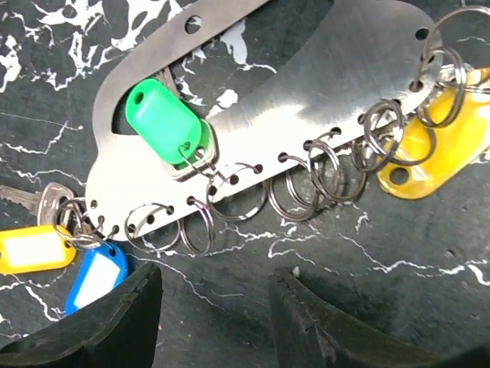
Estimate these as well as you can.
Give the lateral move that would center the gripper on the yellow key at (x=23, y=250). 9.5 cm to the left
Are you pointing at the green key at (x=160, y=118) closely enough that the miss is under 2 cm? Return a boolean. False
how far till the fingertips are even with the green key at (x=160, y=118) About 5.1 cm
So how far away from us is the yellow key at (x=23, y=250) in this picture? About 19.5 cm
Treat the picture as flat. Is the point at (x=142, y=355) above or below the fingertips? Below
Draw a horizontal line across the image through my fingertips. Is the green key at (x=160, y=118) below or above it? Above
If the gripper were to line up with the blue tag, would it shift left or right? Left
